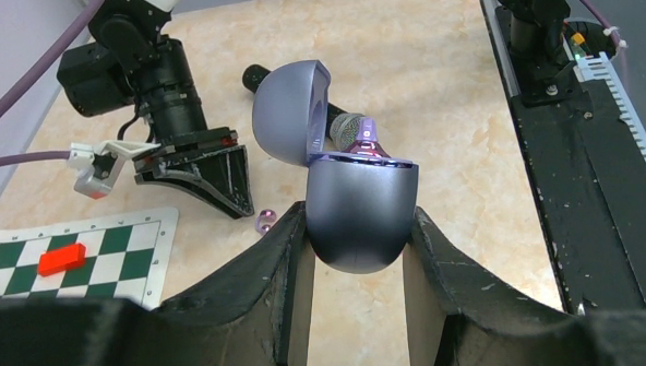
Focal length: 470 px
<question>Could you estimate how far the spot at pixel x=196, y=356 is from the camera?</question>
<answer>5 cm or so.</answer>
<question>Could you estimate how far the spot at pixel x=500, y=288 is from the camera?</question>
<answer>8 cm or so.</answer>
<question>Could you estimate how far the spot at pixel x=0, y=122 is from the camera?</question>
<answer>74 cm or so.</answer>
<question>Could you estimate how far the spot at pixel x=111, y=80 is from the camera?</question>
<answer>49 cm or so.</answer>
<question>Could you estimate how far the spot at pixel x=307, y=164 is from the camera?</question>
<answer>11 cm or so.</answer>
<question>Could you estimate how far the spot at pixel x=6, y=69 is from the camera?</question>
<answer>76 cm or so.</answer>
